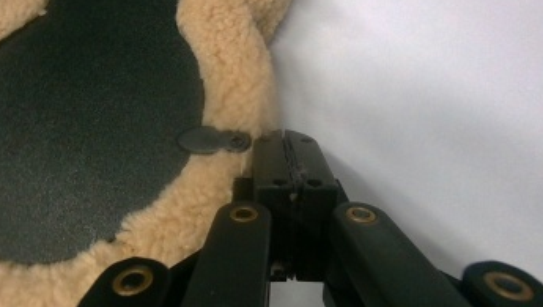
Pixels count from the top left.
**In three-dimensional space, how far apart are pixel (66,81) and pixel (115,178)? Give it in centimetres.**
3.4

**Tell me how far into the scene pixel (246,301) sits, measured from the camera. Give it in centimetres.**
5.1

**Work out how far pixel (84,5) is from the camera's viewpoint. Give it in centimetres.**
10.4

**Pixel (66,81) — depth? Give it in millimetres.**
95

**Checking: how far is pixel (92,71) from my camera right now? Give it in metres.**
0.096

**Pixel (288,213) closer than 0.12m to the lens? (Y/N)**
Y.

